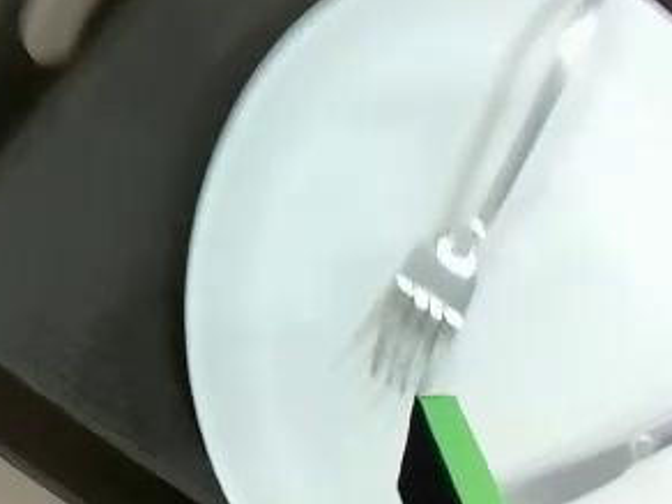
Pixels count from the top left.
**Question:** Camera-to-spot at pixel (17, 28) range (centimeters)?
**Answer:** 25.3 cm

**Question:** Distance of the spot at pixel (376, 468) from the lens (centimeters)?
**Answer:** 27.2 cm

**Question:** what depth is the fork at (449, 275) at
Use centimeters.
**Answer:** 28.6 cm

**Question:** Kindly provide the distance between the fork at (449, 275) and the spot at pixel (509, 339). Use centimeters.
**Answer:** 3.3 cm

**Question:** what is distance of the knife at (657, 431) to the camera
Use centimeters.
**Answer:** 30.9 cm

